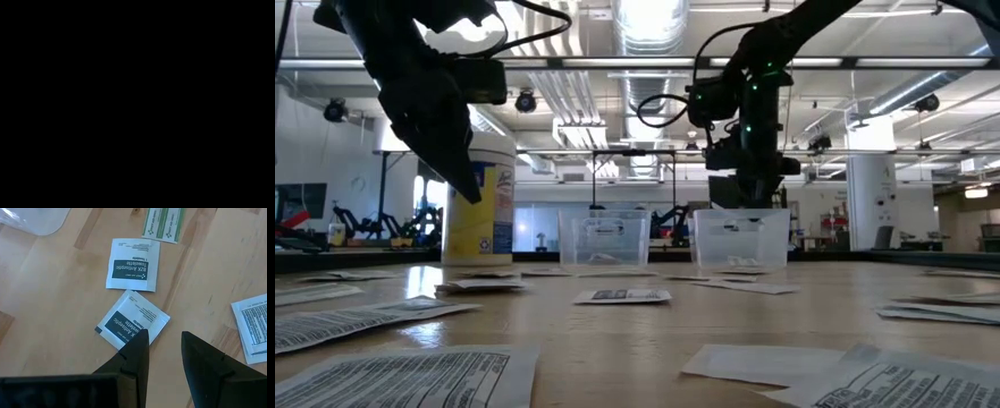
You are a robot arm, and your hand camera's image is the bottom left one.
- tool tip to the dark-patched square packet seen at (132, 318) along axis: 7.6 centimeters
- fingertips → the printed packet seen at (266, 322): 12.6 centimeters
- the dark-patched square packet seen at (132, 318) lateral offset from jaws: left by 2.9 centimeters
